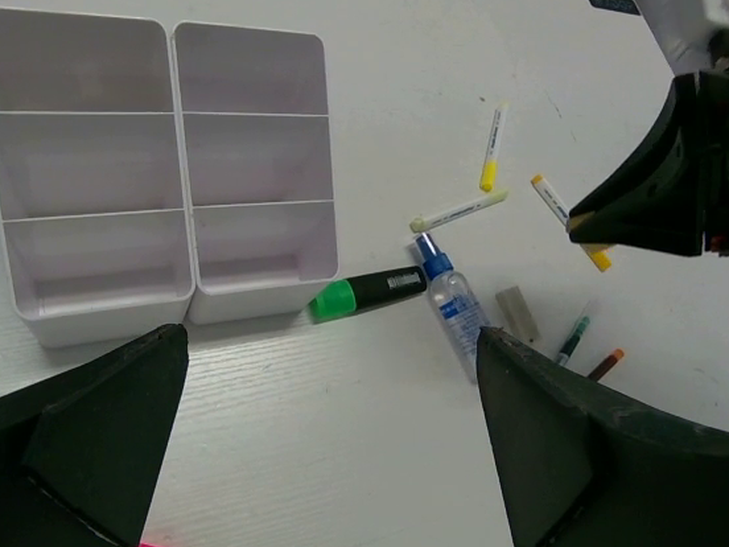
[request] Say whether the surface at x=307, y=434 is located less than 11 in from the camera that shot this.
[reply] no
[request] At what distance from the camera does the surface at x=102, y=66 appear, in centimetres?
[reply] About 30 cm from the camera.
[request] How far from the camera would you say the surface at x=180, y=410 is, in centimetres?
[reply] About 34 cm from the camera.
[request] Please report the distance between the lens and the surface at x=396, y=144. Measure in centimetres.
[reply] 51 cm, roughly.
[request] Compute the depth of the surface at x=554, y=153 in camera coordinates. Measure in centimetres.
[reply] About 59 cm from the camera.
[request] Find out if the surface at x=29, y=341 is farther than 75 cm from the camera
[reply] no
